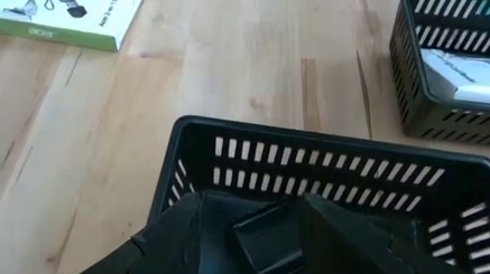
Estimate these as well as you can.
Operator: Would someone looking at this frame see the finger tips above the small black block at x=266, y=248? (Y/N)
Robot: Y
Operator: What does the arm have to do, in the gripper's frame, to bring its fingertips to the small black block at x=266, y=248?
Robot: right 0.9 cm / down 4.7 cm / forward 4.9 cm
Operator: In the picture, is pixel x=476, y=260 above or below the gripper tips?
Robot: below
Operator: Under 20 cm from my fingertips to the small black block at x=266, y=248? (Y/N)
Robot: Y
